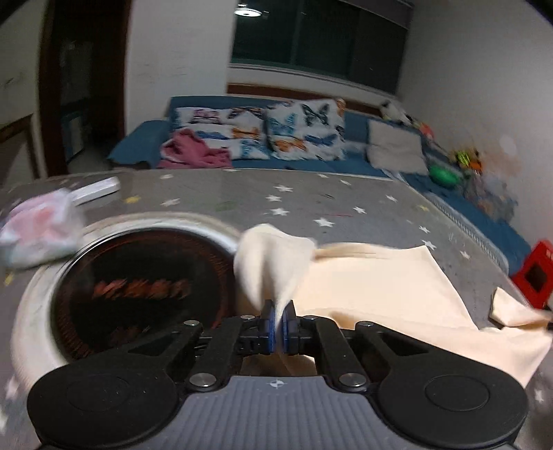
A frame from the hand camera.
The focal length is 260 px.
In the comparison between the counter @ (x=346, y=194) and the cream cloth @ (x=380, y=287), the closer to the camera is the cream cloth.
The sofa @ (x=363, y=163) is at a depth of 185.4 cm.
Straight-line distance, the counter @ (x=346, y=194) to the cream cloth @ (x=380, y=287): 26.8 cm.
A straight line from pixel (x=92, y=305) to the sofa @ (x=363, y=163) would be 197.5 cm long.
As the crow flies, pixel (x=187, y=122) to pixel (x=101, y=251) is 145.1 cm.
Depth-wise, of pixel (x=101, y=251) and pixel (x=216, y=86), the nearer is pixel (x=101, y=251).
